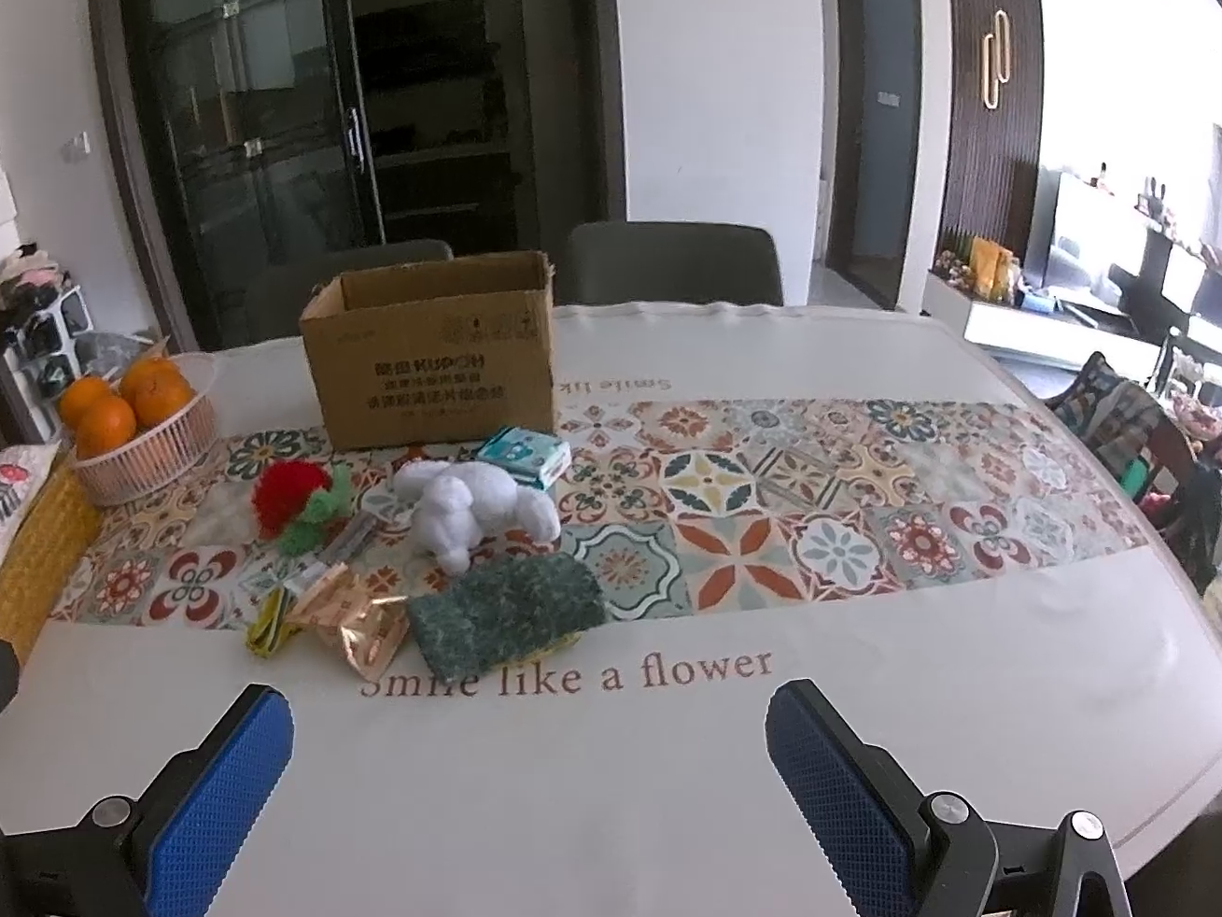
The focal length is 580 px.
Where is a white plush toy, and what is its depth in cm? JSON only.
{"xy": [464, 503], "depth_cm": 42.1}
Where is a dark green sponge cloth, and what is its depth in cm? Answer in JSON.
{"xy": [511, 609], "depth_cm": 37.9}
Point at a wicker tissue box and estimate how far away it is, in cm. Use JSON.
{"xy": [60, 524], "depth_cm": 46.2}
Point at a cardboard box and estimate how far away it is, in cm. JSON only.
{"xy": [433, 351], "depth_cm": 50.4}
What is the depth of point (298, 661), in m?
0.388
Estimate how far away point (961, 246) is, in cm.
200.9
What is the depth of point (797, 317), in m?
0.787
